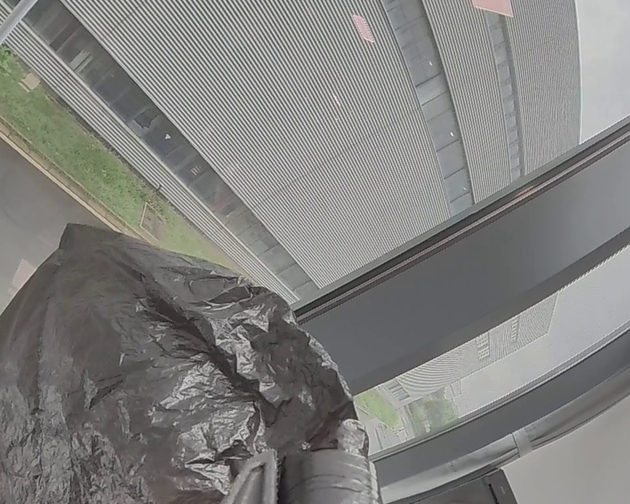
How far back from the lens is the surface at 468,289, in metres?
0.529 m

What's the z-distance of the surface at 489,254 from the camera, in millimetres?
551 mm

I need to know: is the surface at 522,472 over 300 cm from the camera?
nope

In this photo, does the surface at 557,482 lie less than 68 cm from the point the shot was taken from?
nope

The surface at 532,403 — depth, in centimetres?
170.7 cm

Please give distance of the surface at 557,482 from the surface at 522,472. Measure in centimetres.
23.9 cm

